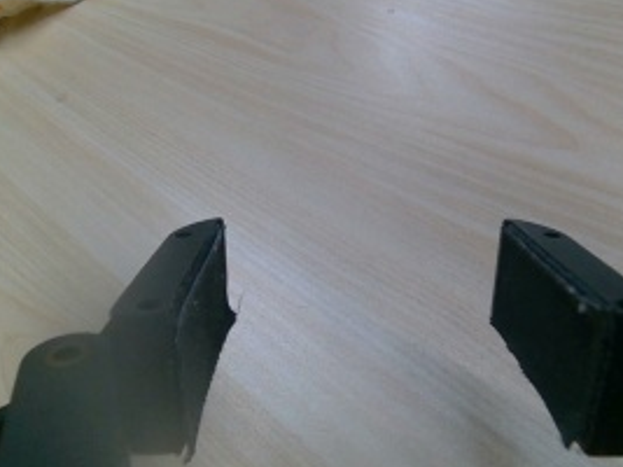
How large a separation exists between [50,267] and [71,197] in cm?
3.2

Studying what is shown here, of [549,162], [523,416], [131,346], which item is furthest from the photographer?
[549,162]

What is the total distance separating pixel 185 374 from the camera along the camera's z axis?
71 mm

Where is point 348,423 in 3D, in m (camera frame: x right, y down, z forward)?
(0.010, 0.048, 0.130)

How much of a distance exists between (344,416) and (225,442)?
3.2 centimetres

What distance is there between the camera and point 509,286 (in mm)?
93

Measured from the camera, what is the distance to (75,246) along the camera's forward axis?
0.595 feet

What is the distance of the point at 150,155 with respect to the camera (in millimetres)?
204

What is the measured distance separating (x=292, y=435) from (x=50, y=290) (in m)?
0.098

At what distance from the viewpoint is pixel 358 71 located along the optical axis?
214 mm

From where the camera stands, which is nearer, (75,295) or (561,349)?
(561,349)

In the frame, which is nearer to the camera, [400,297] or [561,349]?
[561,349]

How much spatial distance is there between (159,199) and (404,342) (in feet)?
0.342

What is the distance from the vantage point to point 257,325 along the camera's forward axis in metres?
0.151

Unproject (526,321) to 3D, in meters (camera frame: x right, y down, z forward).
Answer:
(0.037, 0.015, 0.088)

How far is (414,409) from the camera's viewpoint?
12.9 cm

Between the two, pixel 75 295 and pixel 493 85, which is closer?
pixel 75 295

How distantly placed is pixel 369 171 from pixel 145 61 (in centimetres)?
13.6

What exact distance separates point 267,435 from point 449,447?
45mm

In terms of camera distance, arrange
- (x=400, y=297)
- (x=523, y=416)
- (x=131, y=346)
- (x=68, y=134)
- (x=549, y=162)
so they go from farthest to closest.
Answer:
1. (x=68, y=134)
2. (x=549, y=162)
3. (x=400, y=297)
4. (x=523, y=416)
5. (x=131, y=346)

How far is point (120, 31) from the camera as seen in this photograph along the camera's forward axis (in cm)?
26.8

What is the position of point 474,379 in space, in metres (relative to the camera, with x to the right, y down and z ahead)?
(0.042, 0.038, 0.131)

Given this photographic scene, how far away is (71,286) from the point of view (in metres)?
0.171
